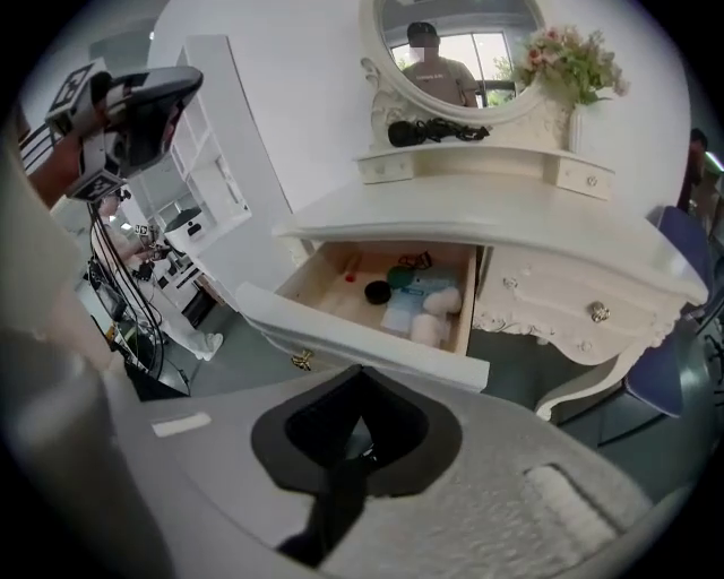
Prompt: Along the viewing direction, how far away is point x=223, y=381? A rough figure will do.
Response: 73cm.

Prompt: Give a pixel on a brass handle, and its distance along the optical axis in centimeters.
Response: x=302, y=361, 21cm

Prompt: What distance separates the drawer at pixel x=385, y=296 from the camera? A rough figure will do.
Response: 31cm.

